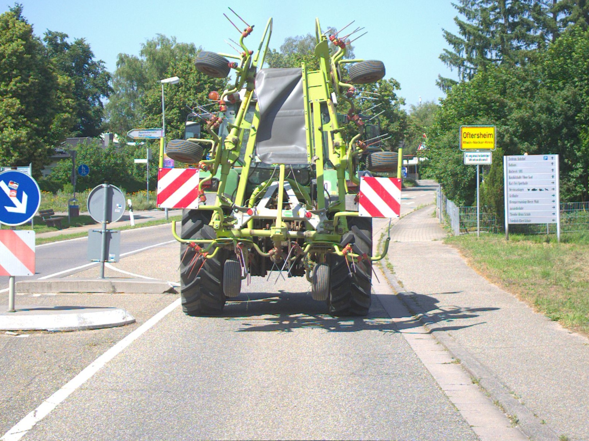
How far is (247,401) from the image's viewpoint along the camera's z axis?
366 inches

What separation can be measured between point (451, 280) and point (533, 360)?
33.3 feet

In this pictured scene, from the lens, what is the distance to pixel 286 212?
12814 mm

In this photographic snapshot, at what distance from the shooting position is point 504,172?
3593 cm

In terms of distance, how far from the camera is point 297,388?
33.0 feet

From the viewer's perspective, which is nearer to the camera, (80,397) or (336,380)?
(80,397)

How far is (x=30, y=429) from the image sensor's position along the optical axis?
8.16 m

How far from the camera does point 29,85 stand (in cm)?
5684

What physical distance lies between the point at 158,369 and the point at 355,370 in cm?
171

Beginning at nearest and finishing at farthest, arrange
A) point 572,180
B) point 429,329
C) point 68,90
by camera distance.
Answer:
point 429,329, point 572,180, point 68,90

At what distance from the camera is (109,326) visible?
45.2 feet

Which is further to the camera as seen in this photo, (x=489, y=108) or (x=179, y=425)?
(x=489, y=108)

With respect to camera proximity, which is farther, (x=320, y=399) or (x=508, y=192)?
(x=508, y=192)

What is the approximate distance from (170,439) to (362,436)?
47.8 inches

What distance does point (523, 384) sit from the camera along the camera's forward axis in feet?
33.0

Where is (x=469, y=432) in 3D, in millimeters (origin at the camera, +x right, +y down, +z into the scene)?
(1146, 1377, 8239)

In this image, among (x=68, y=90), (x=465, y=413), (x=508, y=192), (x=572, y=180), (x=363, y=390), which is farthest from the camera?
(x=68, y=90)

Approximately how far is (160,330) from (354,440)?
6348mm

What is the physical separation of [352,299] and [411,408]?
17.9 feet

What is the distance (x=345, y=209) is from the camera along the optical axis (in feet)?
43.4

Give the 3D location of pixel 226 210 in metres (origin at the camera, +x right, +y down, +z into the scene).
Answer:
(-0.71, -0.10, 13.28)

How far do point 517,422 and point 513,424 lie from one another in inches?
1.4

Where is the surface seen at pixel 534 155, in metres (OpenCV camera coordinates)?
(6.26, -1.70, 32.87)
